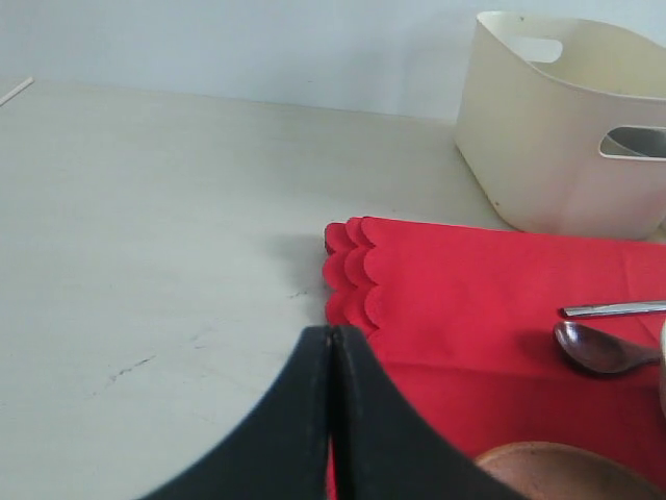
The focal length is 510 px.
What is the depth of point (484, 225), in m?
0.485
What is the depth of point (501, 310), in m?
0.378
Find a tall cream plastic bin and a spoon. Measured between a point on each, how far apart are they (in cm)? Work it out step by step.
Tall cream plastic bin: pixel (535, 119), depth: about 42.5 cm
Spoon: pixel (602, 353), depth: about 34.7 cm
Offset across the image: about 17.4 cm
Depth offset = 42.5 - 34.7 = 7.8 cm
Distance = sqrt(offset across the image^2 + depth offset^2) = sqrt(17.4^2 + 7.8^2) = 19.1 cm
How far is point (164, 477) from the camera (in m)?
0.267
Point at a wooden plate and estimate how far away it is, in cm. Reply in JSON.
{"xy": [544, 471], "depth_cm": 27.7}
